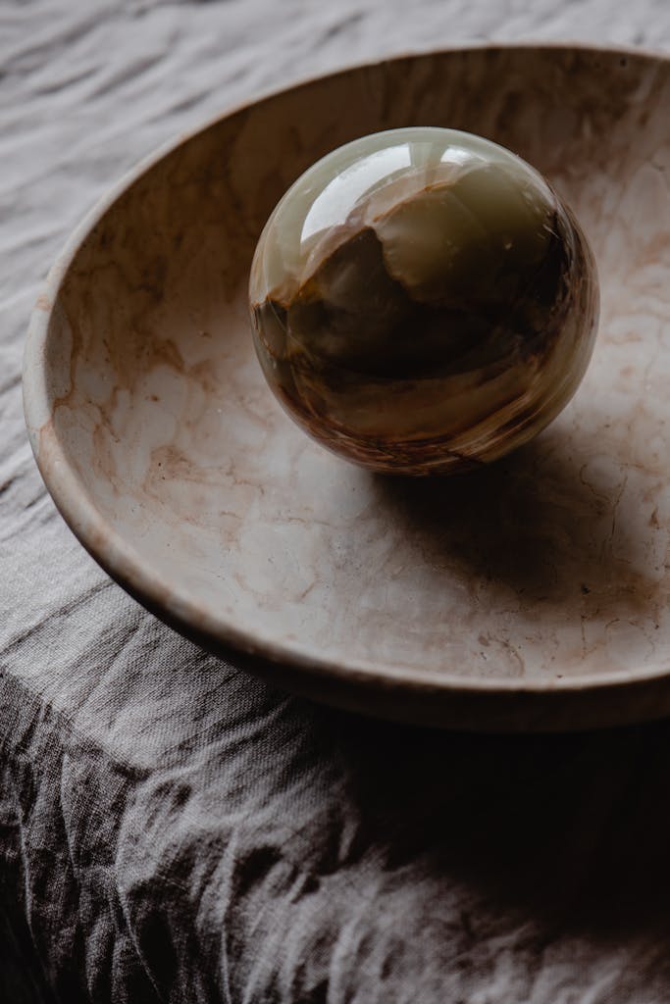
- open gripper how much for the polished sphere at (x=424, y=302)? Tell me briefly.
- The width across the polished sphere at (x=424, y=302) works out to 10.0 cm.
